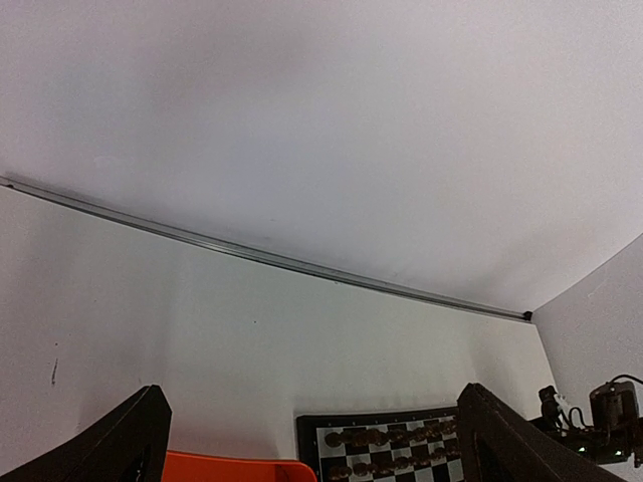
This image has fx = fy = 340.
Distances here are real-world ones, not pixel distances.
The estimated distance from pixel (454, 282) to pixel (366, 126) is 39.1cm.
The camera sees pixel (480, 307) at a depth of 67.8cm.
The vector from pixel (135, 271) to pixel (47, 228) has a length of 11.7cm.
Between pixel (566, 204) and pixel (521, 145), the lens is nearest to pixel (521, 145).
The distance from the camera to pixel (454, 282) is 59.3cm.
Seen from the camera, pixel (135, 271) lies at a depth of 33.4cm.
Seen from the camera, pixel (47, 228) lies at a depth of 30.1cm.
